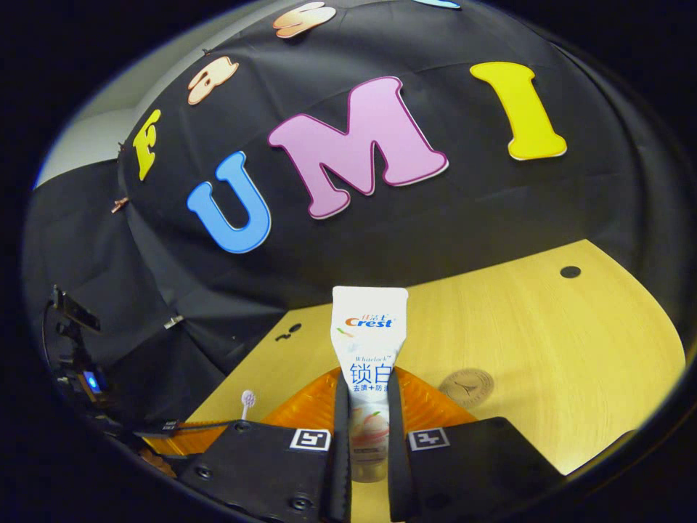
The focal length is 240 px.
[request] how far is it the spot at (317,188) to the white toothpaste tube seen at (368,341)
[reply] Approx. 50.5 cm
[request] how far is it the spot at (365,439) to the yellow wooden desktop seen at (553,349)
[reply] Approx. 35.4 cm
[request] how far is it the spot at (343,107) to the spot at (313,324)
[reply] Approx. 72.2 cm
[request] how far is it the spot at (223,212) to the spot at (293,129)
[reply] Approx. 36.4 cm
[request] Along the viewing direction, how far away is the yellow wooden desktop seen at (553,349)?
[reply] Approx. 23.3 cm
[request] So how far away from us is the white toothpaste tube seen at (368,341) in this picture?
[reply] Approx. 11.8 cm
